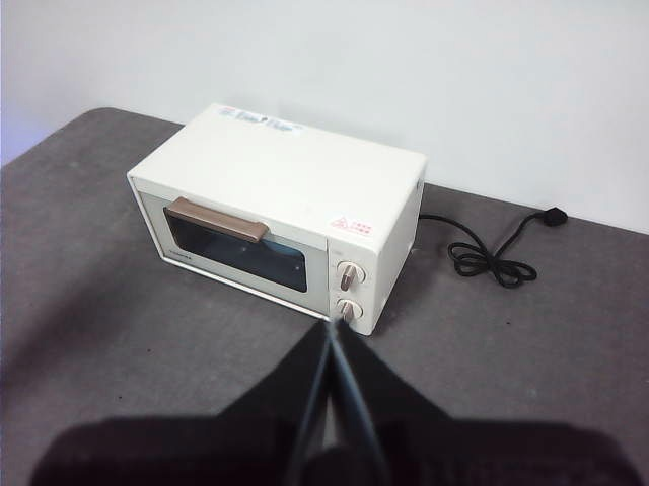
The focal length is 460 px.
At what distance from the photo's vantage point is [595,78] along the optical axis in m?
0.68

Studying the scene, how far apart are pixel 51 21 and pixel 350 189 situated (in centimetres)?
87.3

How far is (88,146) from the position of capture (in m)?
1.02

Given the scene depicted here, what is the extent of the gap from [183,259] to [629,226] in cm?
77.8

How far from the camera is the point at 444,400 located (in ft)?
1.99

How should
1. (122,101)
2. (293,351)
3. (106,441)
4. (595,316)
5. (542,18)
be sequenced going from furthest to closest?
(122,101), (595,316), (542,18), (293,351), (106,441)

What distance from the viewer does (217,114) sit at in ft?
2.37

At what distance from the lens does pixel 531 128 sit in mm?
766

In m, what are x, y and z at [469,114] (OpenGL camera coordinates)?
(0.235, 0.219, -0.791)

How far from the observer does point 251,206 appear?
0.57 meters

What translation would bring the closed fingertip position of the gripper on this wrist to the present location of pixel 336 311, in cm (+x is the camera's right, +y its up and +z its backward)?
(0.5, -7.1, -49.7)

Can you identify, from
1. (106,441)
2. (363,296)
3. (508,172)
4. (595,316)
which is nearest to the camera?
(106,441)

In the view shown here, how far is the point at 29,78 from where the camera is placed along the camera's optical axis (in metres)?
1.16

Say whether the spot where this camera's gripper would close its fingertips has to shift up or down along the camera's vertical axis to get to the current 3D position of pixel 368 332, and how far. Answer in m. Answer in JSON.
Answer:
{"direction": "down", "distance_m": 0.102}

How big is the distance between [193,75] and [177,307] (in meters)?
0.52

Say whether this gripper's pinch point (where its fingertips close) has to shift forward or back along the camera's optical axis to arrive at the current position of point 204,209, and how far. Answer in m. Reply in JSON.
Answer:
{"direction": "forward", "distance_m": 0.450}

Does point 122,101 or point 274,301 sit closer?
point 274,301

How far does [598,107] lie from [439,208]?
0.30 m

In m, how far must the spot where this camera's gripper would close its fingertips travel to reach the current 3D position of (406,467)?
0.08

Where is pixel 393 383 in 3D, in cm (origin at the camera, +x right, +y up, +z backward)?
(1.2, -2.8, -9.2)

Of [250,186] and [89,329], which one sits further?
[89,329]

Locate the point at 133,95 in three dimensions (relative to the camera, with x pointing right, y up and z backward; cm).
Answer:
(-46.4, 34.0, -106.9)

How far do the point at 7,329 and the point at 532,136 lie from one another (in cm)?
88.3

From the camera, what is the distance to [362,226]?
541 mm

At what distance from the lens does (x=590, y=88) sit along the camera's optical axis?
687mm

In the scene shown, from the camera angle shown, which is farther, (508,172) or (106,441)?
(508,172)

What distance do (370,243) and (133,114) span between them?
84.8cm
